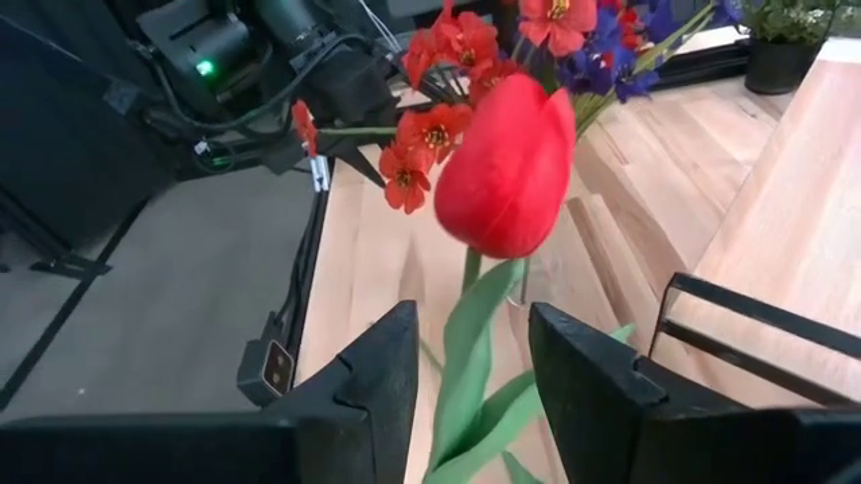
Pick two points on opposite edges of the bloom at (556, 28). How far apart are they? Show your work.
Actual span ≈ 3.5 cm
Edges: (519, 28), (593, 28)
Apparent span = 593 - 519 = 74 px
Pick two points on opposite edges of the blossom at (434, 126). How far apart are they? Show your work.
Actual span ≈ 2.9 cm
Edges: (412, 149), (457, 104)
Apparent span = √((457 - 412)² + (149 - 104)²) = 64 px
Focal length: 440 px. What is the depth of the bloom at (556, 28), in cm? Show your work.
Depth = focal length × actual span / apparent span = 440 × 3.5 / 74 = 20.8 cm
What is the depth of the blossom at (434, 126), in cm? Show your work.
Depth = focal length × actual span / apparent span = 440 × 2.9 / 64 = 19.9 cm
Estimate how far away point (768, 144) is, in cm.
32.3
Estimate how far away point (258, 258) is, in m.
1.791
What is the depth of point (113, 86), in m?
0.598
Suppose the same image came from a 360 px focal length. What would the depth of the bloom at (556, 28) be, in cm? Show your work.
Depth = focal length × actual span / apparent span = 360 × 3.5 / 74 = 17.0 cm
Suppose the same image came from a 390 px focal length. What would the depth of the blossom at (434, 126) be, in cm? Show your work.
Depth = focal length × actual span / apparent span = 390 × 2.9 / 64 = 17.7 cm
